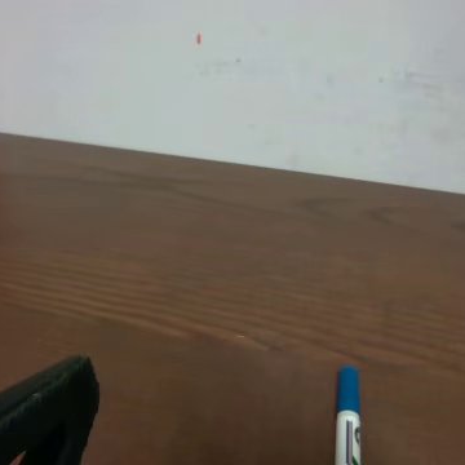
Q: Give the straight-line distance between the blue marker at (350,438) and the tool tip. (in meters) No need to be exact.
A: 0.18 m
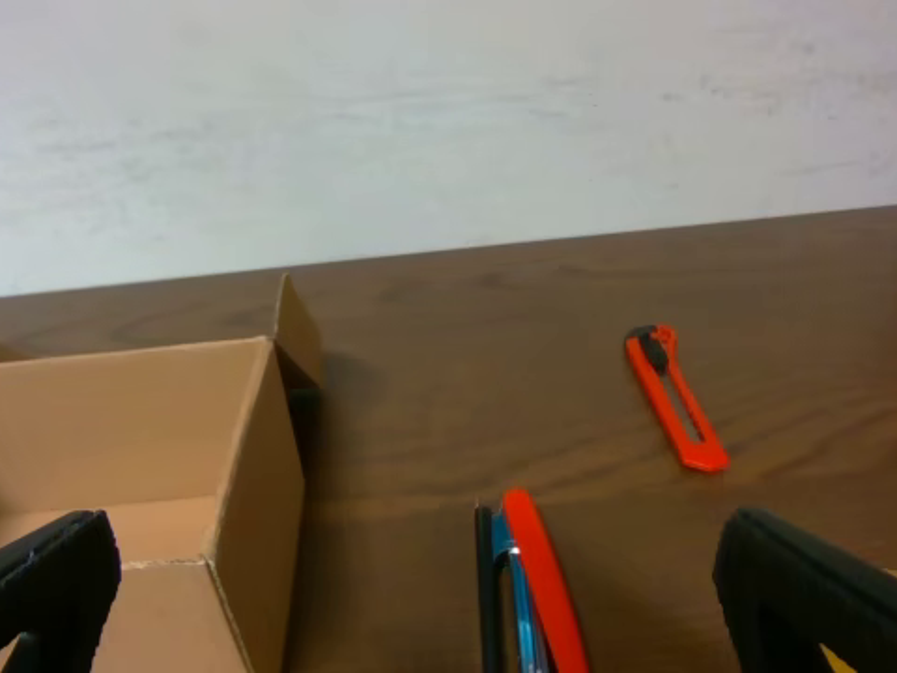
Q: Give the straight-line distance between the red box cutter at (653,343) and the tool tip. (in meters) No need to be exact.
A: 0.37 m
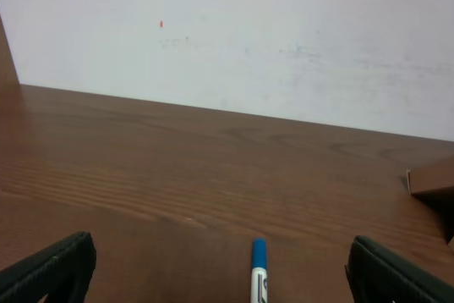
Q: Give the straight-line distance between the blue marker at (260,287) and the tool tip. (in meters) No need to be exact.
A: 0.18 m
